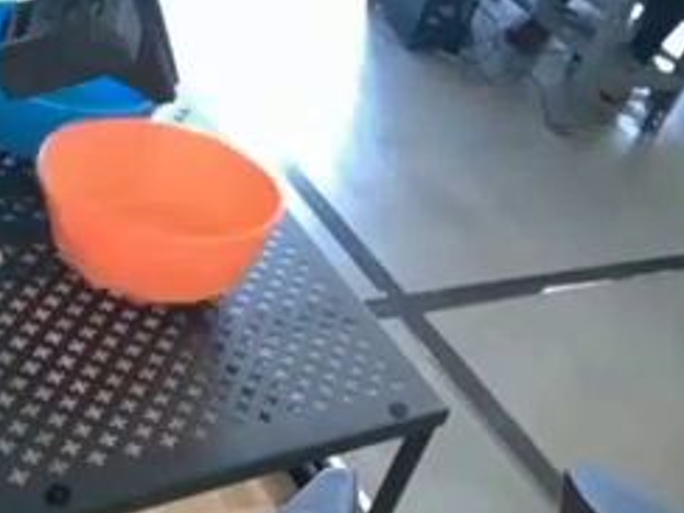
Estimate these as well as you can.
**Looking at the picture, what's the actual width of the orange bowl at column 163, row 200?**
Maybe 11 cm.

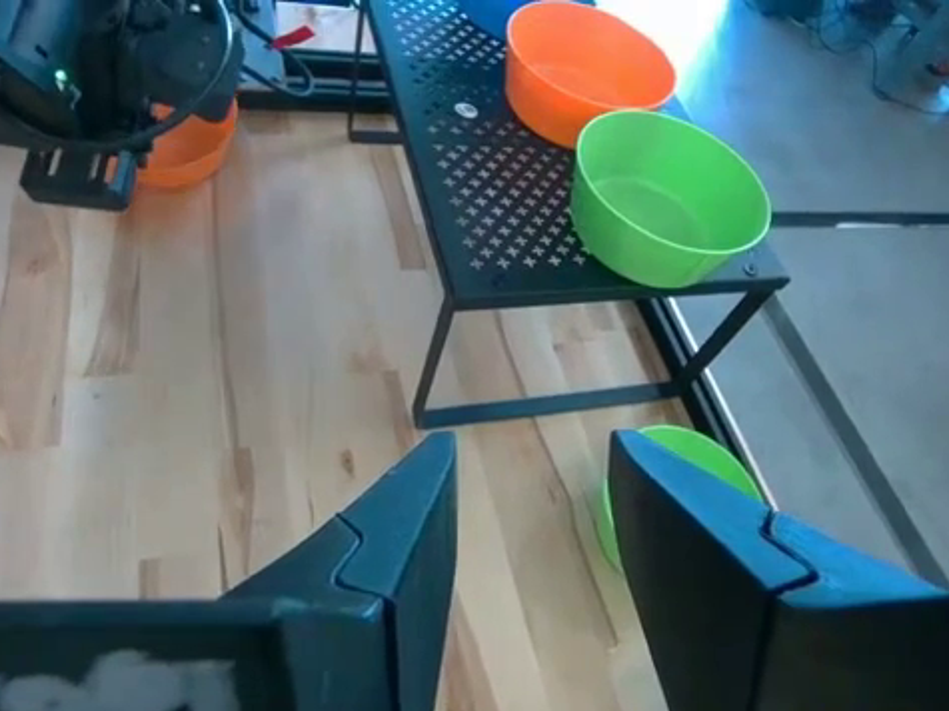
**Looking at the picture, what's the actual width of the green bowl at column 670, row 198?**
Maybe 11 cm.

